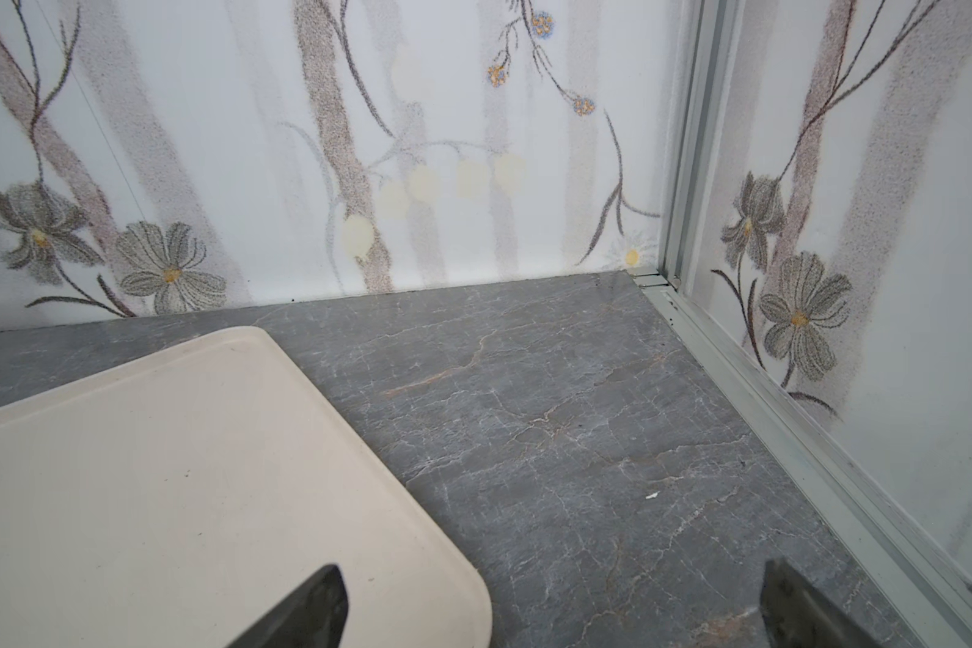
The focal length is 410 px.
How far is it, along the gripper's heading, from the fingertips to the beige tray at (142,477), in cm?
14.6
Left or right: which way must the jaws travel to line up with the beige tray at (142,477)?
left
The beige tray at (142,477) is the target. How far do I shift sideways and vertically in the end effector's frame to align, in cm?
left 27.0 and down 10.1
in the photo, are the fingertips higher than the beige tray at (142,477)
no
